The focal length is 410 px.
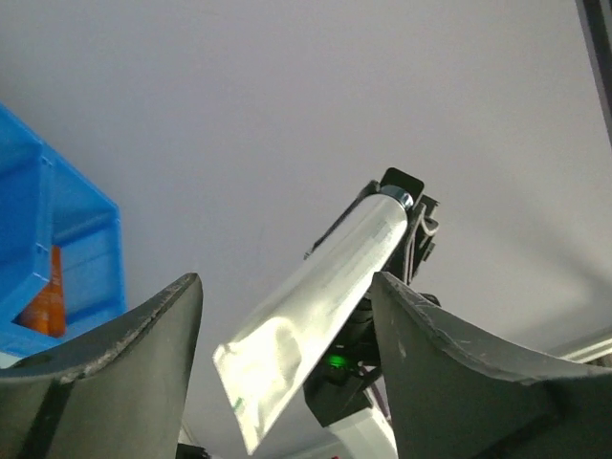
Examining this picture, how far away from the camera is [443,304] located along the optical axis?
0.791m

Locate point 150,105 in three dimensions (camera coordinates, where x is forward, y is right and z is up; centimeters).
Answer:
(68.2, -26.2, 20.8)

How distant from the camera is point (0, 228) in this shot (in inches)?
17.53

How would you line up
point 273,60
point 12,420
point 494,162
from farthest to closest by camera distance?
point 494,162, point 273,60, point 12,420

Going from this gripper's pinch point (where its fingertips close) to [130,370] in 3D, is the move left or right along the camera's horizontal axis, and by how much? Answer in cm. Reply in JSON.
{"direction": "left", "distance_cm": 2.6}

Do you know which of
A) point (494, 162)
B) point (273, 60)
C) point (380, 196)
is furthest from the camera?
point (494, 162)

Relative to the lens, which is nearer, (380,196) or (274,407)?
(274,407)

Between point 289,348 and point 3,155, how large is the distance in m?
0.506

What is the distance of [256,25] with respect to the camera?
0.668 meters

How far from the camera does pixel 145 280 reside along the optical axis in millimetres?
742

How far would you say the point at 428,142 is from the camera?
2.383 ft

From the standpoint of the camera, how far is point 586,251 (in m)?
0.788

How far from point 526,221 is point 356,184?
1.069 ft

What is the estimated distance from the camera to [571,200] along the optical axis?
0.765 meters

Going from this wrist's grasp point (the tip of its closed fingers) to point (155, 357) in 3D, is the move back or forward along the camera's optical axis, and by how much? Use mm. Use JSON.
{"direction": "back", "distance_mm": 59}

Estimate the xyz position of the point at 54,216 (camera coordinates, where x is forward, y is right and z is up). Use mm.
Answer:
(589, -371, 19)

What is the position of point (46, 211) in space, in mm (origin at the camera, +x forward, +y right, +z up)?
(460, -299, 20)

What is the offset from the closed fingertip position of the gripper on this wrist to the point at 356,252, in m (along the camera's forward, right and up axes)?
(0.063, 0.032, 0.007)

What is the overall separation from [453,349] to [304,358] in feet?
0.327

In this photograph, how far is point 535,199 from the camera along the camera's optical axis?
760mm

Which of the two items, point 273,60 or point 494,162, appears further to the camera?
point 494,162

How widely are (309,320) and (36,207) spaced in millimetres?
418

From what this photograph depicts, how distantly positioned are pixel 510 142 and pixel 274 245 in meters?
0.455

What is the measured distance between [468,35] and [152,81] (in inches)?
20.95

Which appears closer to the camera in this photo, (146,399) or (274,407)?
(146,399)

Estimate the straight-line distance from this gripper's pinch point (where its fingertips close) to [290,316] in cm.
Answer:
2.3

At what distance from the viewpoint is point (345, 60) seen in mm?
689
